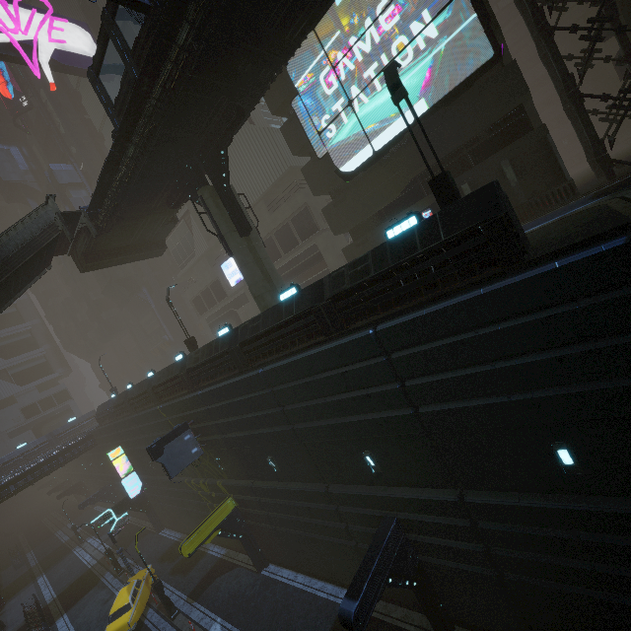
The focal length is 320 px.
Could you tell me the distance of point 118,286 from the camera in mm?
47000

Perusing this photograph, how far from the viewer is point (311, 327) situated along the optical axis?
11703 mm

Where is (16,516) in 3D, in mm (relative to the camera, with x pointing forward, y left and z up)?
(78250, 74215, -49762)

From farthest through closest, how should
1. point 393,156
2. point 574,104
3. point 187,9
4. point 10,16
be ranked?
point 10,16, point 393,156, point 574,104, point 187,9

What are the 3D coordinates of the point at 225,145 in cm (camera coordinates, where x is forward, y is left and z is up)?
(1535, 439, 828)

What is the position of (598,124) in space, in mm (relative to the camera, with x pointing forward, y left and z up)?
(42594, -38268, 25756)

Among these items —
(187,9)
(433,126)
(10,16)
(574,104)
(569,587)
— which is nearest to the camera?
(569,587)

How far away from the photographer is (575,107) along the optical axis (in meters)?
13.5

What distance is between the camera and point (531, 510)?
28.3 ft

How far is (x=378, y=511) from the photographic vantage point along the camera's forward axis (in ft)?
40.9

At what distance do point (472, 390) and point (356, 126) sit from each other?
16023mm

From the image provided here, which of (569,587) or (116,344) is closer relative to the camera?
(569,587)

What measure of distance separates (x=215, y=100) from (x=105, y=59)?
3483cm

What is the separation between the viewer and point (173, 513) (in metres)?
28.4

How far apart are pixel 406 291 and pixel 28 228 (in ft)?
65.5

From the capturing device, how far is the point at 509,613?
10.6 meters

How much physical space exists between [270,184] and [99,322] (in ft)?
148

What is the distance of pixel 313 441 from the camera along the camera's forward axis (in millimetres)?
13102

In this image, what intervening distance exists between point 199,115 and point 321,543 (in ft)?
68.7

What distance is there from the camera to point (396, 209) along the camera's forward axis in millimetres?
19859

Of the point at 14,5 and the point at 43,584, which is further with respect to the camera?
the point at 43,584

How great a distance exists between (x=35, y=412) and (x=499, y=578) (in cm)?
8175

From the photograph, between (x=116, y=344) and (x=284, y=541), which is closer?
(x=284, y=541)
